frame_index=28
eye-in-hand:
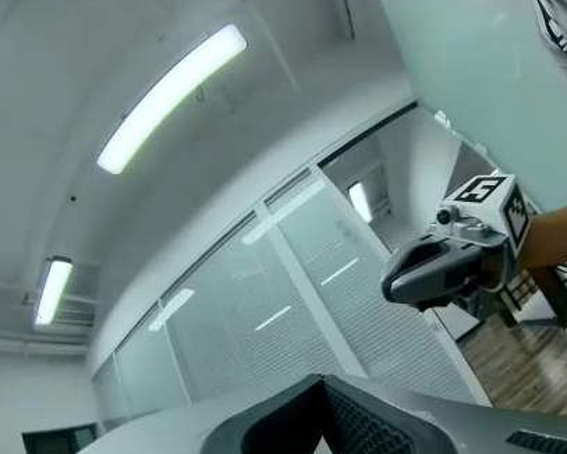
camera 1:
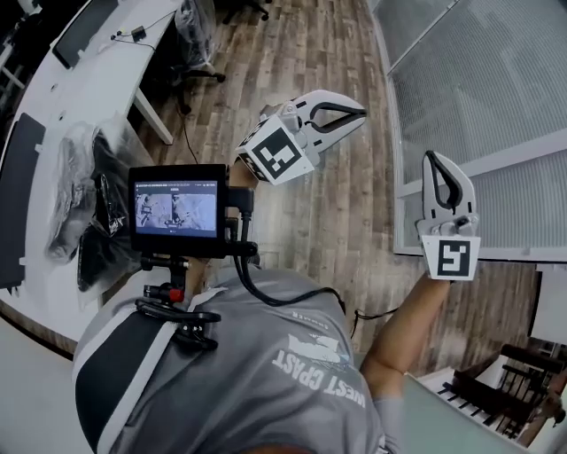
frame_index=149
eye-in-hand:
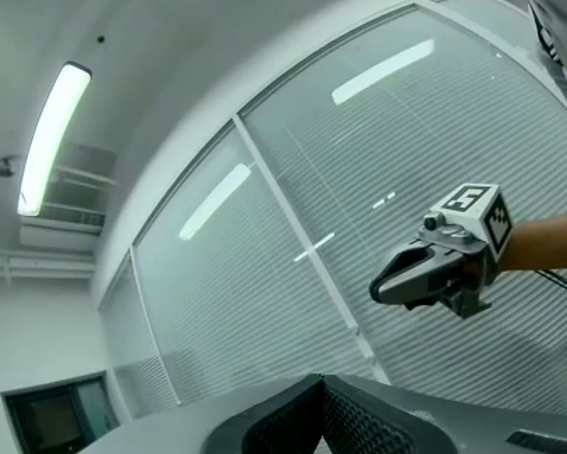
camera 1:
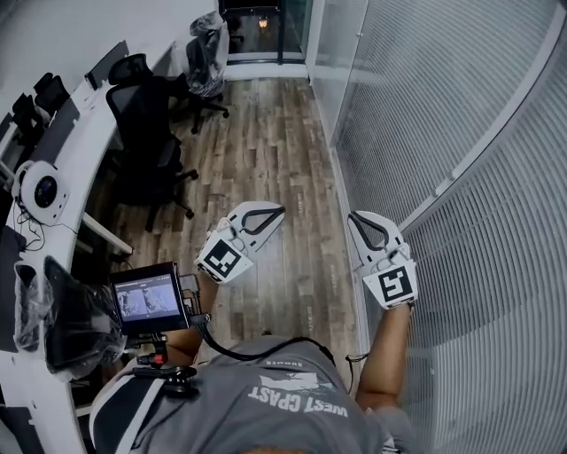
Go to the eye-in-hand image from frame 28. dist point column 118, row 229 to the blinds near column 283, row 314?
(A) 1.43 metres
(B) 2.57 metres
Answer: B
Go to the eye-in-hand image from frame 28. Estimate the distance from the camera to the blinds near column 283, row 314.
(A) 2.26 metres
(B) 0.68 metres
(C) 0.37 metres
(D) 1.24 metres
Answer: D
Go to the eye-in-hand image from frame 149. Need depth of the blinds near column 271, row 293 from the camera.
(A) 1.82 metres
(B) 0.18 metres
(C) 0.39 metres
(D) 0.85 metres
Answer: D
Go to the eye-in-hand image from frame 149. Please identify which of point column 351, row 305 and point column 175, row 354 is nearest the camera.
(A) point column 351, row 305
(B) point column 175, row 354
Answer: A
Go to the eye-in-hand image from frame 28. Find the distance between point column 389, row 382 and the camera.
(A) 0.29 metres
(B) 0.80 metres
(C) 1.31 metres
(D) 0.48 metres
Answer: B
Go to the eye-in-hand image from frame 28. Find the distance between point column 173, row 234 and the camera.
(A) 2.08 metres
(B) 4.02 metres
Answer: A
